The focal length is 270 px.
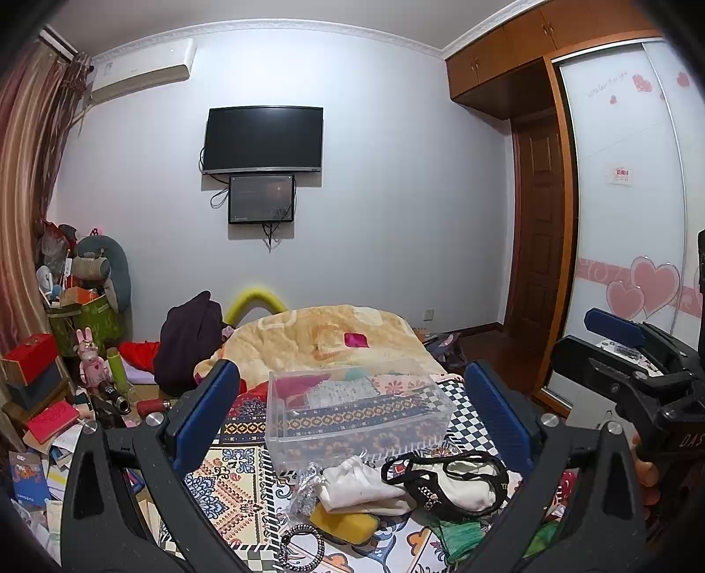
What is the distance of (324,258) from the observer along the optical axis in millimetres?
1730

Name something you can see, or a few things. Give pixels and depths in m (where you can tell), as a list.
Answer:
- green bin [88, 318]
- clear plastic box [357, 414]
- wardrobe [630, 198]
- white cloth pouch [357, 484]: 0.209 m
- patterned bed cover [229, 481]: 0.264 m
- black hair tie [301, 546]

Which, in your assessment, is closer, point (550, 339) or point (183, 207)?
point (550, 339)

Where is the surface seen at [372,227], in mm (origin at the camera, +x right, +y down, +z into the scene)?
(131, -385, 1785)

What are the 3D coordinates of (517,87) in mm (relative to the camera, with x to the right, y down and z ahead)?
(1188, -1420, 1291)

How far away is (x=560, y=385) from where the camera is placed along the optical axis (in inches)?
44.38

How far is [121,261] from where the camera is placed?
48.10 inches

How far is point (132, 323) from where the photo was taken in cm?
137.7

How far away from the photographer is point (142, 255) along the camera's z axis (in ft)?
4.380

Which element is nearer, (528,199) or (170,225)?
(170,225)

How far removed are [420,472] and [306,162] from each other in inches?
63.37

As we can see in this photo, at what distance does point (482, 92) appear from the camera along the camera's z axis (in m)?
1.510

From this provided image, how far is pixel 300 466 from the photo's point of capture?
0.974 feet

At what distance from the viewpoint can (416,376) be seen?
1.477 feet

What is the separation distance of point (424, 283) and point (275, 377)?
173.7 cm

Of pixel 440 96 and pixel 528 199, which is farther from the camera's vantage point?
pixel 528 199

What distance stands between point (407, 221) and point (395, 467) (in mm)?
1728

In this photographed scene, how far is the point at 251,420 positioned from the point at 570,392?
5.134ft
